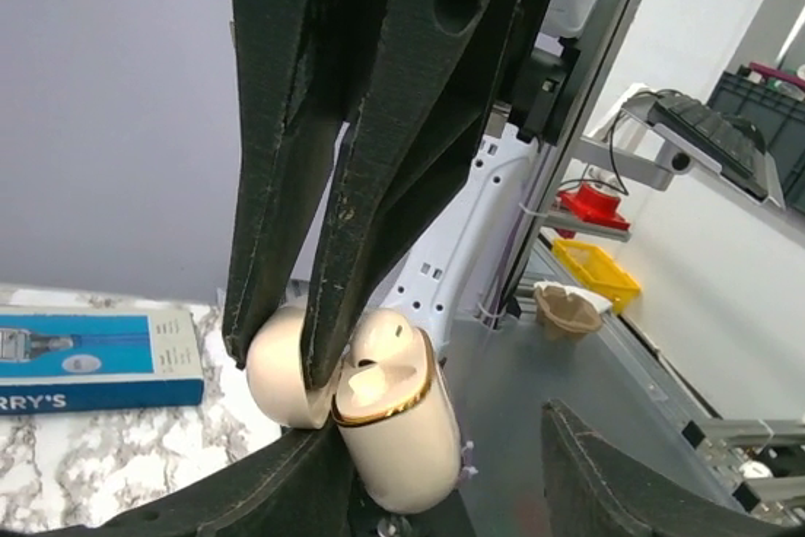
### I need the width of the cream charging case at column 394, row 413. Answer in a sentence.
The breadth of the cream charging case at column 394, row 413 is about 2.4 cm.

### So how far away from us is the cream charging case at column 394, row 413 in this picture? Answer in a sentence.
Looking through the camera, the cream charging case at column 394, row 413 is about 11.3 cm away.

